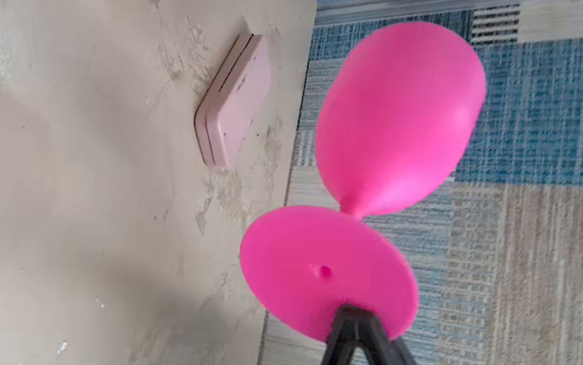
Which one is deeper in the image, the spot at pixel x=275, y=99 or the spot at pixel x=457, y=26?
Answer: The spot at pixel x=457, y=26.
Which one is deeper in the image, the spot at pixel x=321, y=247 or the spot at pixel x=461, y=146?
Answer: The spot at pixel x=461, y=146.
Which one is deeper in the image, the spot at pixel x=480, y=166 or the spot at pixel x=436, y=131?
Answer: The spot at pixel x=480, y=166.
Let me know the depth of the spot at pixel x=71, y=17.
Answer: 30.3 centimeters.
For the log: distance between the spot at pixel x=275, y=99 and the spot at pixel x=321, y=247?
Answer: 55.5 centimeters.
